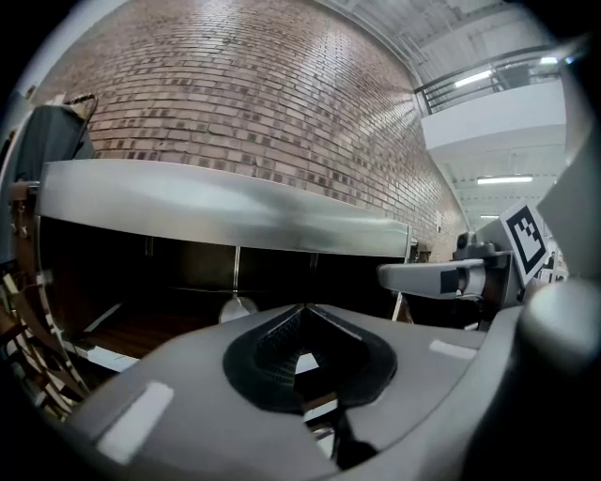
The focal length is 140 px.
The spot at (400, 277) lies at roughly 11.4 centimetres from the camera.
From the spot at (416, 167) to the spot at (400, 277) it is 199.9 centimetres.
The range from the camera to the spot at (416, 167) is 133.9 centimetres.
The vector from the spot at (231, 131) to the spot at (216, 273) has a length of 66.7 centimetres.
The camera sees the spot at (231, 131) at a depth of 55.6 centimetres.
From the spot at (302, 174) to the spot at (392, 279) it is 72.6 centimetres.
